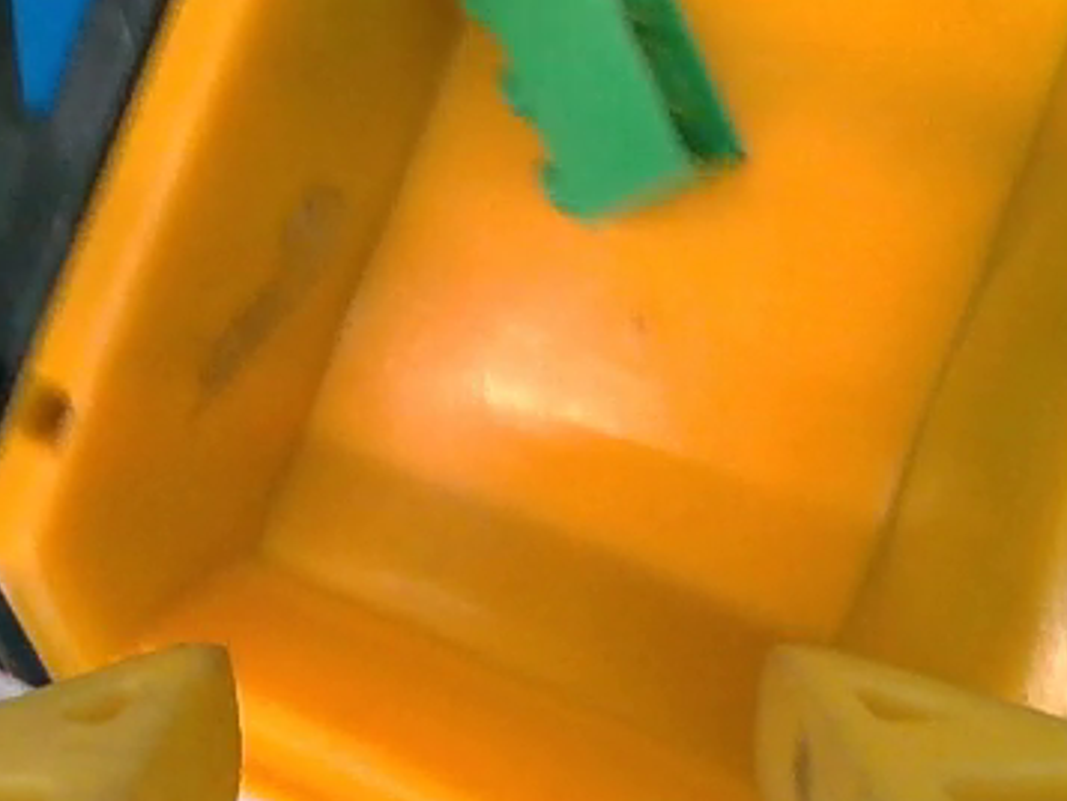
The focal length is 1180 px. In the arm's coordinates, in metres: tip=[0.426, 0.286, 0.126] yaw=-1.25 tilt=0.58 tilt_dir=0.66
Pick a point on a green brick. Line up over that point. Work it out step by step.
Green brick: pixel (596, 46)
Spot straight below the gripper: (630, 527)
Error right in the image ~ 0.000 m
Error up in the image ~ 0.074 m
Image right, in the arm's axes = (cos(yaw), sin(yaw)) = (cos(-1.25), sin(-1.25)) = (0.315, -0.949)
Image up, in the arm's axes = (-sin(yaw), cos(yaw)) = (0.949, 0.315)
Move = error right * image right + error up * image up = 0.000 * (0.315, -0.949) + 0.074 * (0.949, 0.315) = (0.070, 0.023) m
New position = tip + move = (0.426, 0.286) + (0.070, 0.023) = (0.496, 0.309) m
Distance to move = sqrt(0.070**2 + 0.023**2) = 0.074 m
Lined up before the move (within 0.02 m)? 0.074 >= 0.02, so no
